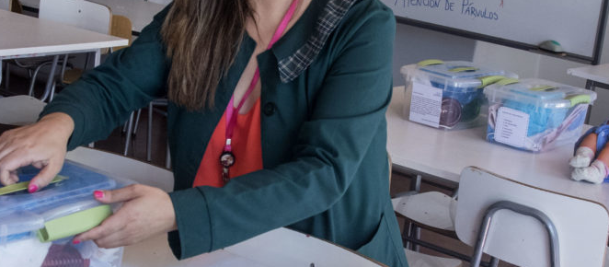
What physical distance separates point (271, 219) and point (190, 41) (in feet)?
1.51

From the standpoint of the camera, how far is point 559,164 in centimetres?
294

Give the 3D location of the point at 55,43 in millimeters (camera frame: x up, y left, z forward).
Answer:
(333, 926, 3811)

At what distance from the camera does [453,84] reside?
318 centimetres

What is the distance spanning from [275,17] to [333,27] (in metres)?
0.16

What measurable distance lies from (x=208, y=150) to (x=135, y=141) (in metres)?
3.95

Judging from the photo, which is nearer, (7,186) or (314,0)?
(7,186)

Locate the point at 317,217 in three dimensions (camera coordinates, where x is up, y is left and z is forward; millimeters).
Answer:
(-153, -24, 1850)

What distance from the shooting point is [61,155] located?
158 centimetres

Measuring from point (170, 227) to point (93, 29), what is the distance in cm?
330

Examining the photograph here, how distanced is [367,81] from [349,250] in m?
0.29

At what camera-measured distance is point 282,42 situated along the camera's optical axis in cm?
177

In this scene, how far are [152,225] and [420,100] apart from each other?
193cm

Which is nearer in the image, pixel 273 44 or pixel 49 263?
pixel 49 263

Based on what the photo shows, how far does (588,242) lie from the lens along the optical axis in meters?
2.37

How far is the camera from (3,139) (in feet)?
5.14

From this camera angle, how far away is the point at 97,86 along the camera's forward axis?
1.89m

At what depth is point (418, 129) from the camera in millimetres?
3203

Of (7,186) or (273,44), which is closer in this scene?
(7,186)

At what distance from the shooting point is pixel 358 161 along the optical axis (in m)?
1.65

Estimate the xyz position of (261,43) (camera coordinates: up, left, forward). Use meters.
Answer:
(0.16, 0.08, 1.84)
